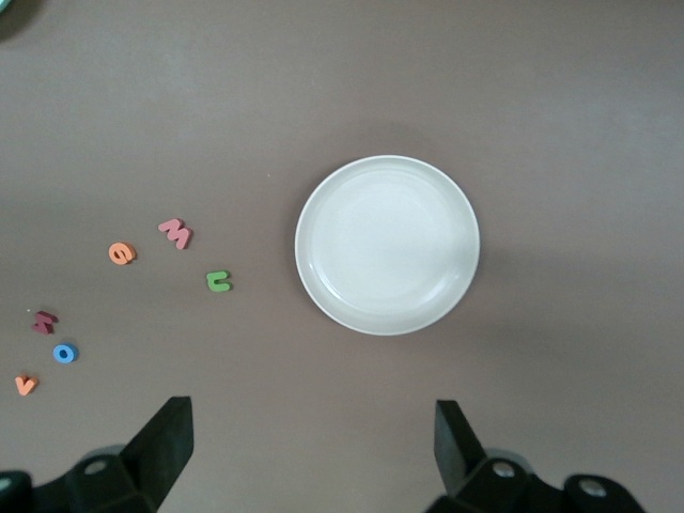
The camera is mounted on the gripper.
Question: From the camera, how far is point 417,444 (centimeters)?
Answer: about 52.7 centimeters

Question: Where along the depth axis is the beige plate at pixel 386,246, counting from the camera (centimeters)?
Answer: about 46.7 centimeters

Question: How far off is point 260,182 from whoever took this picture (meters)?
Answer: about 0.458 meters

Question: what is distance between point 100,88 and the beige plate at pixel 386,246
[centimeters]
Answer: about 35.3 centimeters

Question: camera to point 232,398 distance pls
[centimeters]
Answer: about 52.2 centimeters

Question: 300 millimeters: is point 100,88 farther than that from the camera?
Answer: yep

